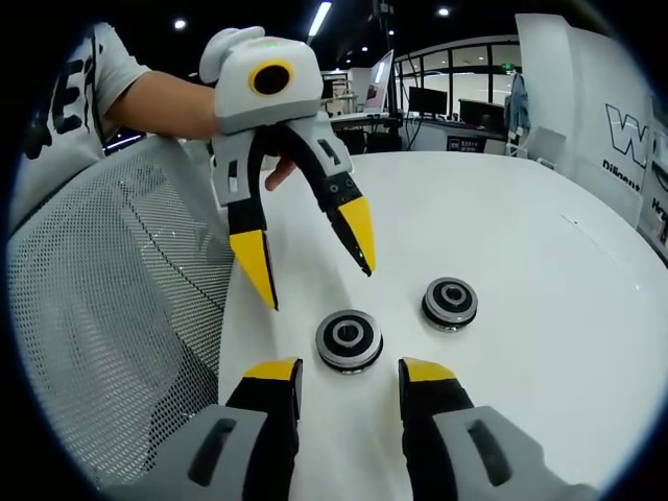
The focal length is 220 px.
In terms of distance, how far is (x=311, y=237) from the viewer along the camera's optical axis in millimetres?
259

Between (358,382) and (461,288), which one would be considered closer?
(358,382)

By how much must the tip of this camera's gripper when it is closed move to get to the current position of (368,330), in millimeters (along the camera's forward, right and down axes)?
(8, 12, -15)

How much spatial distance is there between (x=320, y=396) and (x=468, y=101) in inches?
138.70

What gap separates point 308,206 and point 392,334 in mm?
242

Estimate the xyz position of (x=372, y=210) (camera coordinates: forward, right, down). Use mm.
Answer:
(302, 40, -65)

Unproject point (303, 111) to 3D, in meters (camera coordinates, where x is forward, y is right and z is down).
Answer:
(0.135, -0.029, -0.107)

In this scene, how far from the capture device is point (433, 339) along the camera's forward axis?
14.1cm

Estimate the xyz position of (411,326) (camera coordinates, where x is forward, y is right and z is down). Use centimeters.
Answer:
(15.3, 5.1, 5.1)

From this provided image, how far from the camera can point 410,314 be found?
16.1 centimetres

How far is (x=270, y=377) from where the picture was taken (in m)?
0.085

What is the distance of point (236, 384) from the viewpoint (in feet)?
0.402

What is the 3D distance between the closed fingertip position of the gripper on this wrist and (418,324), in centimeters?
6.1

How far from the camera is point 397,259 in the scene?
0.706ft

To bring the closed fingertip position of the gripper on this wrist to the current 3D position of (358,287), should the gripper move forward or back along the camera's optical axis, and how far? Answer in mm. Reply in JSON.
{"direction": "forward", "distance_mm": 65}

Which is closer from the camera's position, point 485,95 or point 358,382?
point 358,382

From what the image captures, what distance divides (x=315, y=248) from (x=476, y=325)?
0.176 meters

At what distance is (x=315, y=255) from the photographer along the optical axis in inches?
9.10

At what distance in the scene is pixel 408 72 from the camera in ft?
10.935

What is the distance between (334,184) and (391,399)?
0.141m

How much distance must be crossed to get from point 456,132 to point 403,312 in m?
2.200

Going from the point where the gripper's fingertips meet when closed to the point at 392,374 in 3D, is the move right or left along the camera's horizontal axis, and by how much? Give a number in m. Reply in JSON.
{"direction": "right", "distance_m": 0.028}

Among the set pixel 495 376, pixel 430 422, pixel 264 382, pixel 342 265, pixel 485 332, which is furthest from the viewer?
pixel 342 265

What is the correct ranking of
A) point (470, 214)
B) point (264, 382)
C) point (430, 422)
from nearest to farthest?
point (430, 422), point (264, 382), point (470, 214)

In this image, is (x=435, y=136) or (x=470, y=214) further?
(x=435, y=136)

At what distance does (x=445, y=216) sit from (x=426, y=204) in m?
0.044

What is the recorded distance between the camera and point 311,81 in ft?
0.370
